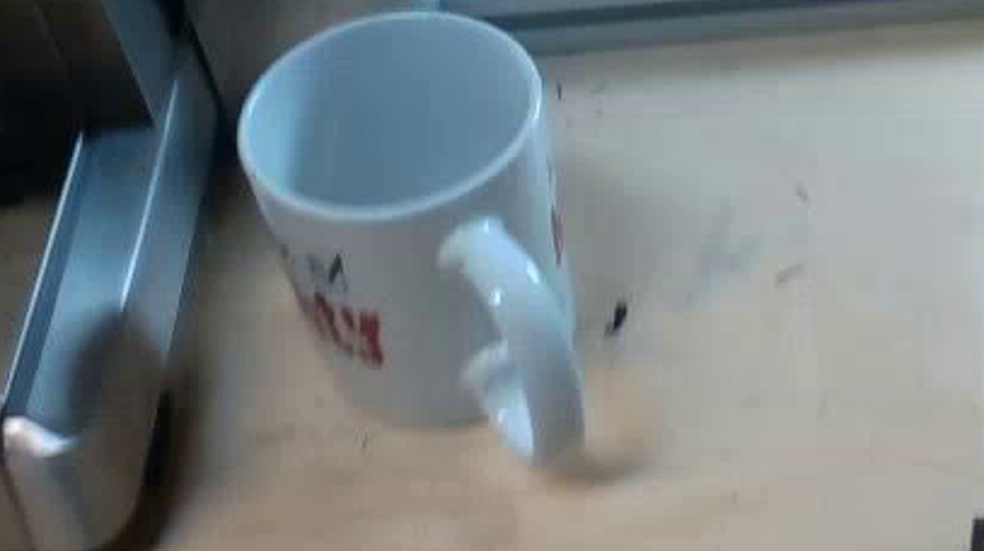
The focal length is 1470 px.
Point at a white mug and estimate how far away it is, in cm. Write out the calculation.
Position in the image: (392, 136)
Edges: (375, 18), (434, 425)
Size in pixels = sqrt((434 - 375)^2 + (425 - 18)^2) = 411 px
Real size: about 11.7 cm
Depth = focal length * real size / size in pixels = 1470 * 11.7 / 411 = 41.8 cm
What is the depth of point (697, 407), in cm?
43.2
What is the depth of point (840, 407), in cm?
42.7
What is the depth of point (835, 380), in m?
0.43
